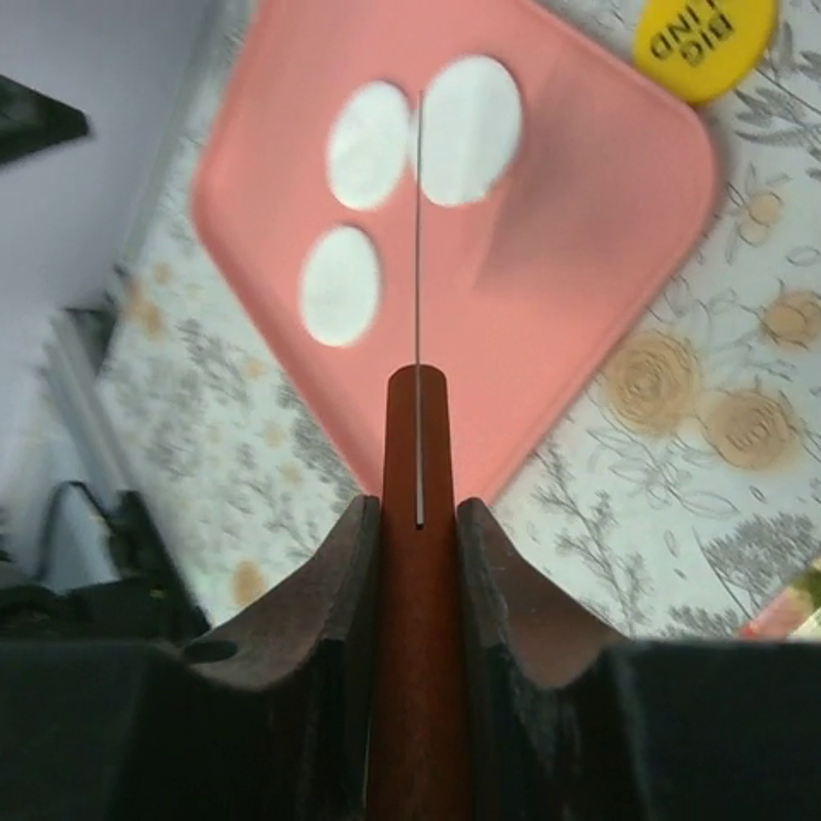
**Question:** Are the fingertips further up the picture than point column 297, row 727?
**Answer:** Yes.

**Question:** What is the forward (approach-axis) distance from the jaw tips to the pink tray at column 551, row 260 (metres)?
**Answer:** 0.160 m.

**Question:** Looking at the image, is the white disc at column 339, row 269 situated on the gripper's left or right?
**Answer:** Left.

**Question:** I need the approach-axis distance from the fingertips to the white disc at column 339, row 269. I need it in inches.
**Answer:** 9.0 in.

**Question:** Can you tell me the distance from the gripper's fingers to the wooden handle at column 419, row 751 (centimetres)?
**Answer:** 6.0 cm.

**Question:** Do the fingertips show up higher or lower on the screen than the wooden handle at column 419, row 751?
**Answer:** Higher.

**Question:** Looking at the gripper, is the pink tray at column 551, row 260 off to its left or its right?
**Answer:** Right.

